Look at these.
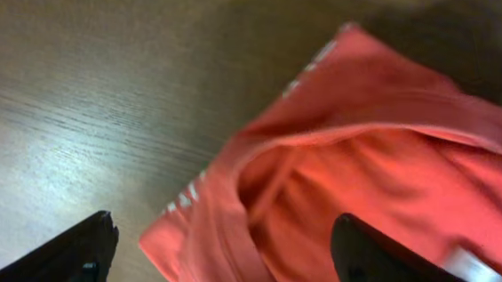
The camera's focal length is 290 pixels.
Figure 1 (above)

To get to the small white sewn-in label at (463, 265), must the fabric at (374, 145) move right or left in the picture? right
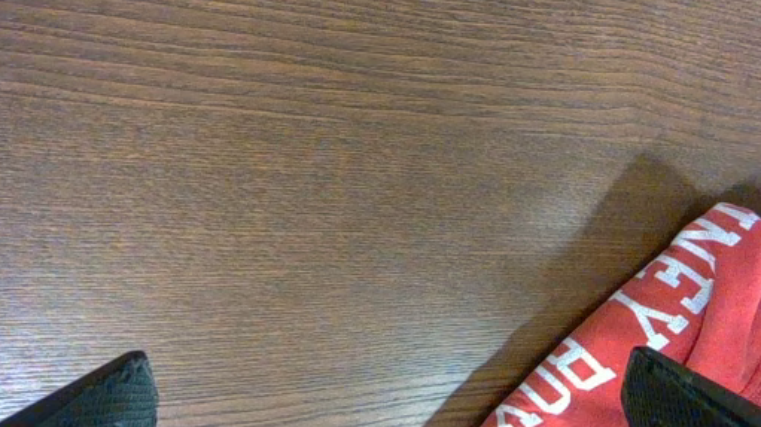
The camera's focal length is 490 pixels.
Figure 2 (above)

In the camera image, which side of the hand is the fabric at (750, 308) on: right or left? right
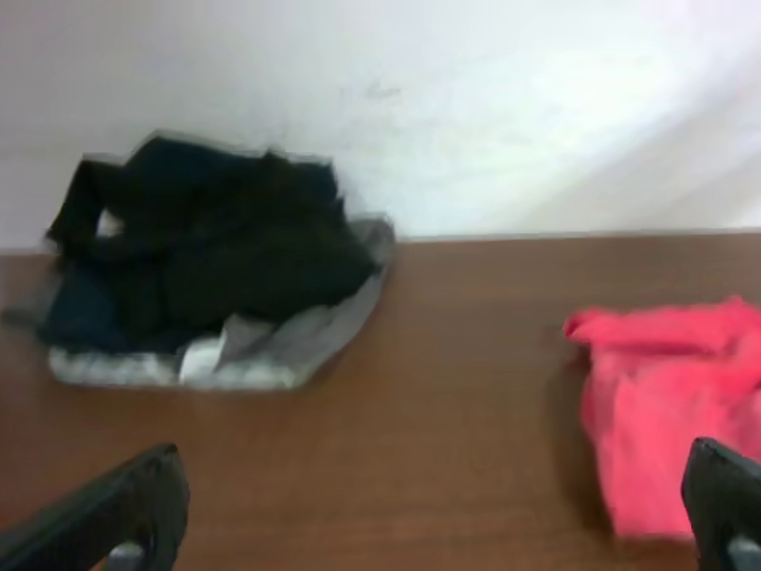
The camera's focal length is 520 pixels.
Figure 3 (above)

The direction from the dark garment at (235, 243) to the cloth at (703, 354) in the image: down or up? down
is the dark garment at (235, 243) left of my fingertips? yes
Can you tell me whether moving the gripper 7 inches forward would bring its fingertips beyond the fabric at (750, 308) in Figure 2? yes
